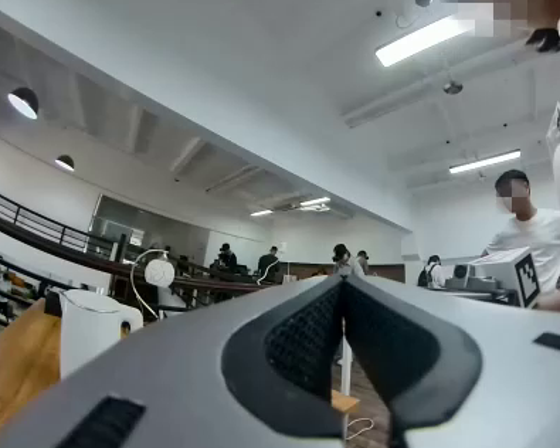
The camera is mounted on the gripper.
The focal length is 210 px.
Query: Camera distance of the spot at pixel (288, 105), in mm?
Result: 2340 mm or so.
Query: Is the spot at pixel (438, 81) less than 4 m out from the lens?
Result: Yep
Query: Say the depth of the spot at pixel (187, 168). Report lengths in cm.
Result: 612.5 cm or so.
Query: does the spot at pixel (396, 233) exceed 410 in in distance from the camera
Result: Nope
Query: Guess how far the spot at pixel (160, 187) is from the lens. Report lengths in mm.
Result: The depth is 6230 mm.
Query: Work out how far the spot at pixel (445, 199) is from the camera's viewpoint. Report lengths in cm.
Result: About 376.6 cm.
